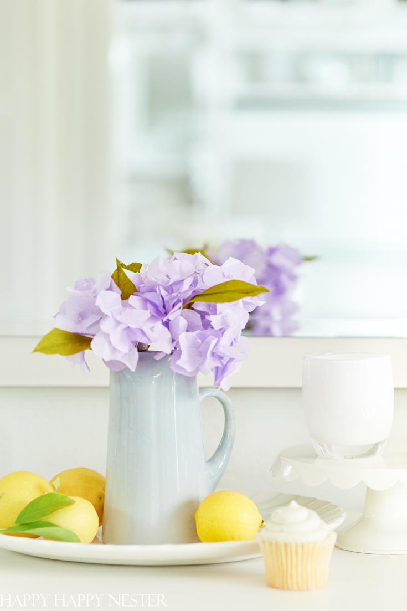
Measured point to point, the white frosting swirl near <294, 525> and the white glass tumbler near <348, 402> are 0.154 m apart.
The distance between the camera and the purple hydrangea bouquet near <160, 316> comes out to 0.852 m.
Straight-line distance, point <327, 404> to the small cupcake near <296, 549>: 0.167 m.
The depth of the white frosting swirl is 0.777 m.
In this image, the depth of the white ceramic pitcher is roughly 0.881 m.
